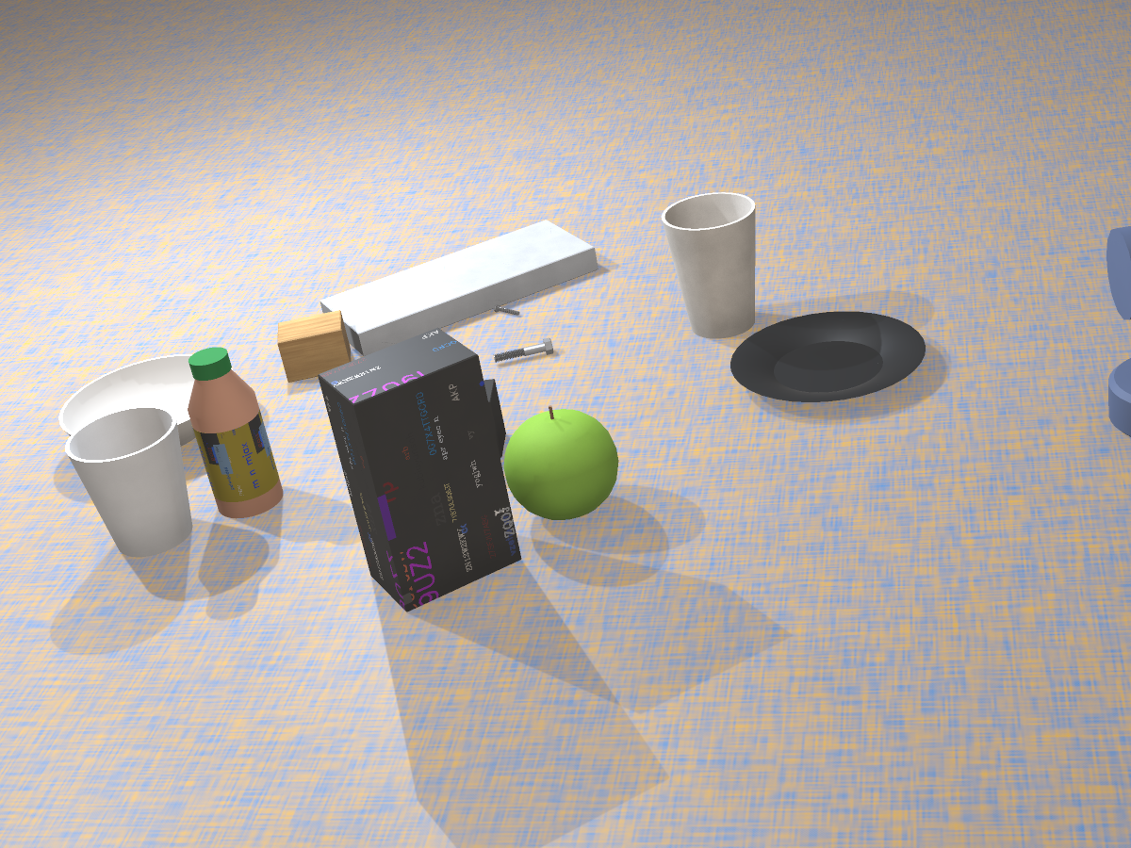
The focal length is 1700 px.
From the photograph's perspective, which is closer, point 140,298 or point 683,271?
point 683,271

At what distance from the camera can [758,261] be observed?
158.4 cm

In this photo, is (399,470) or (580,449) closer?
(399,470)

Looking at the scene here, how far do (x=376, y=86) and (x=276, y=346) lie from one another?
786 mm

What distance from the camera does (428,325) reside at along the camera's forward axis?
1.56 meters

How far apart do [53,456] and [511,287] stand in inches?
17.30

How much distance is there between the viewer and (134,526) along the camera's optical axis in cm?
127.8

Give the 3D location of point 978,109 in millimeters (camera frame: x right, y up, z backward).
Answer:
(447, 340, -1834)

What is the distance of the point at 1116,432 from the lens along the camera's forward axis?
1.22m

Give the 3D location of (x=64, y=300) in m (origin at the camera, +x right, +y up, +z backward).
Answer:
(-0.528, 0.131, -1.789)

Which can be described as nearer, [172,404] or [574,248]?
[172,404]

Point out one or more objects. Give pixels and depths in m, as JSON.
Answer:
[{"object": "bolt", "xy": [527, 350], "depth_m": 1.480}, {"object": "cup", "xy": [714, 261], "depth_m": 1.413}]

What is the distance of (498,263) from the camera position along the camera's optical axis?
162.0cm

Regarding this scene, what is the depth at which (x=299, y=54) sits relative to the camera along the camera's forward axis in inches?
98.09

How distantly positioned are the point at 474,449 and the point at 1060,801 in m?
0.45

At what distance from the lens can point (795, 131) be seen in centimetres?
186.9

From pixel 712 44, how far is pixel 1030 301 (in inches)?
34.99

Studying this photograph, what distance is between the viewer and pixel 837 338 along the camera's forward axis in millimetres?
1411
